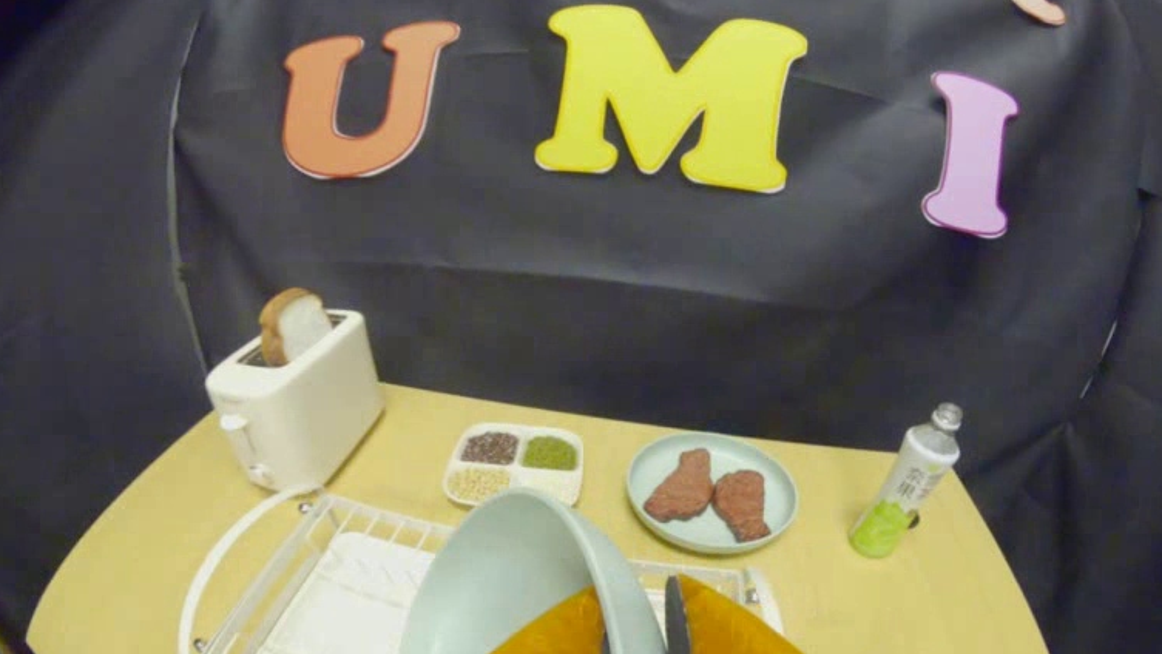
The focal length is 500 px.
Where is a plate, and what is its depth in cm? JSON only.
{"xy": [698, 532], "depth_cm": 49.8}
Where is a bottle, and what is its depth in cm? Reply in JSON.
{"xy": [931, 452], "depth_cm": 40.2}
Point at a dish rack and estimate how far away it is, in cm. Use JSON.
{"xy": [300, 648], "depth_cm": 27.9}
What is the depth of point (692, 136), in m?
0.574
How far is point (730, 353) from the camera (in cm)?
72.5
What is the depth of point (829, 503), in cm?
55.7
